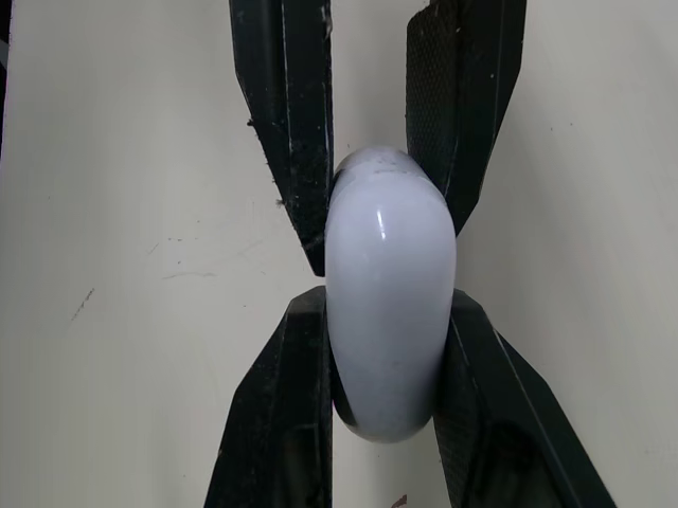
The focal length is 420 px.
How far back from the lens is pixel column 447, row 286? 2.5in.
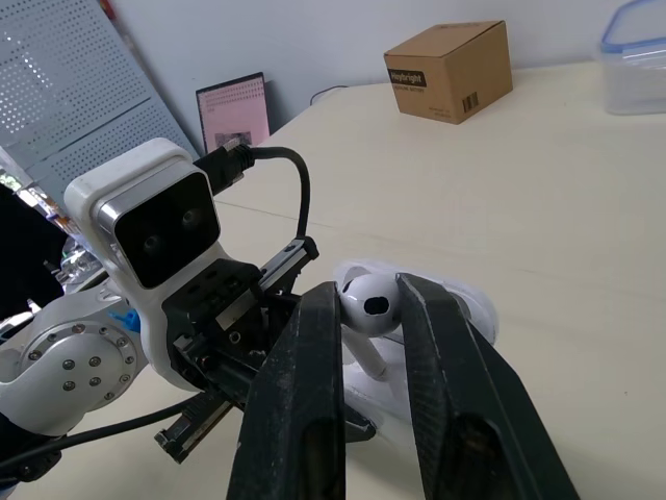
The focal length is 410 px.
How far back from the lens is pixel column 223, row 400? 7.6in.
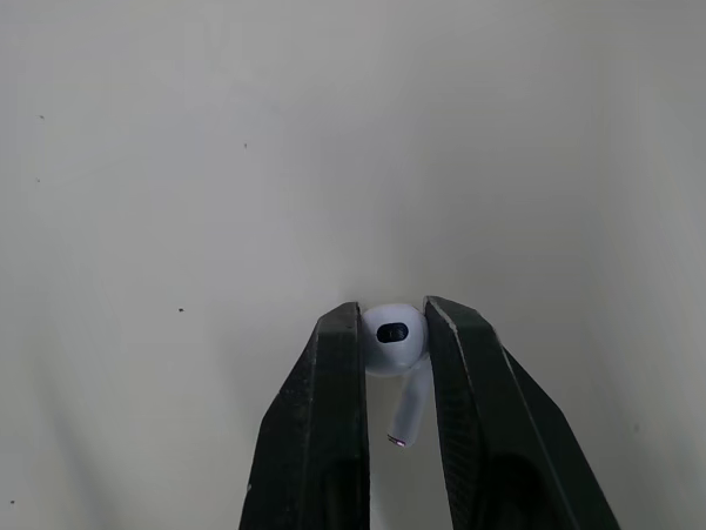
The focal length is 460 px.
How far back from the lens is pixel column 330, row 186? 4.2in.
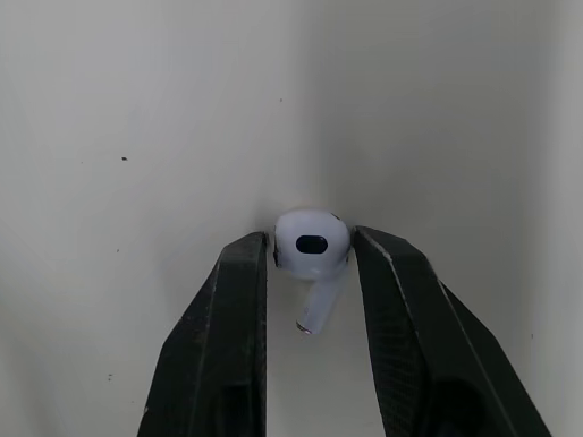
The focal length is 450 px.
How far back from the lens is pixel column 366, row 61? 3.5in.
